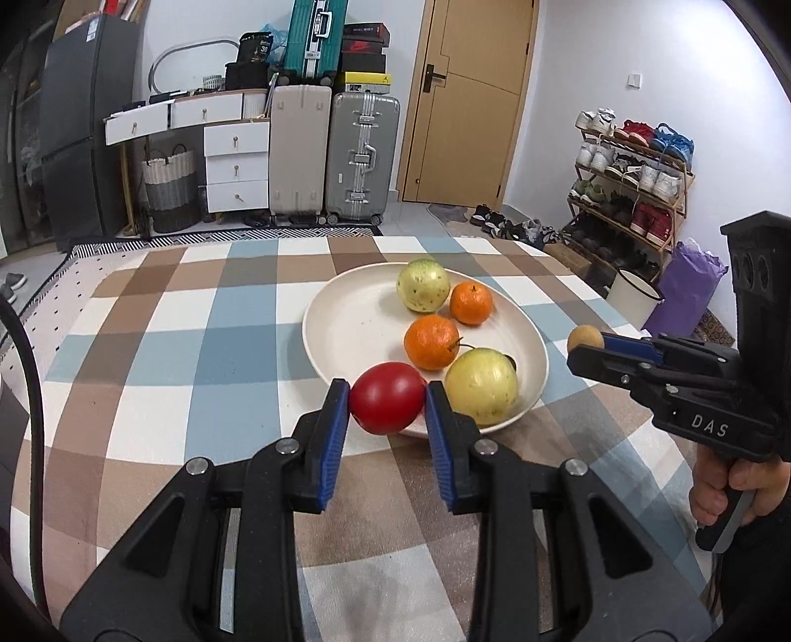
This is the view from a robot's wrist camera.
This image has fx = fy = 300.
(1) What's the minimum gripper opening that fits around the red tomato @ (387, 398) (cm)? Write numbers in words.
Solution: Three centimetres
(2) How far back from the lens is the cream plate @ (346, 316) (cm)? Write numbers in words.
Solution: Twenty-six centimetres
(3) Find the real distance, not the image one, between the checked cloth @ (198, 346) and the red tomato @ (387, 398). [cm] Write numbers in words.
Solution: Nineteen centimetres
